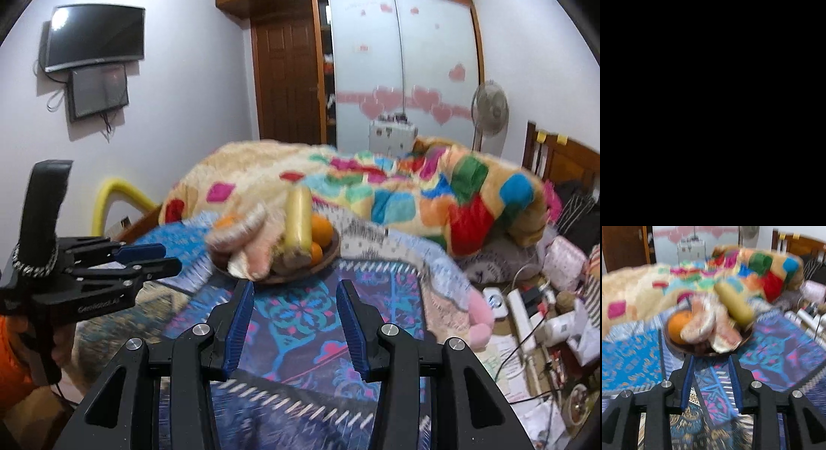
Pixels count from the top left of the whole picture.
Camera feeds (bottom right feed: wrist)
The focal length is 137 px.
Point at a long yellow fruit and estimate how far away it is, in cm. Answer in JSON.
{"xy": [734, 303], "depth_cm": 25.0}
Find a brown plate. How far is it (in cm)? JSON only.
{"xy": [676, 345], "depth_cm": 24.3}
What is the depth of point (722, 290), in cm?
26.3
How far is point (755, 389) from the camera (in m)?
0.070
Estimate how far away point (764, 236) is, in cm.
152.0
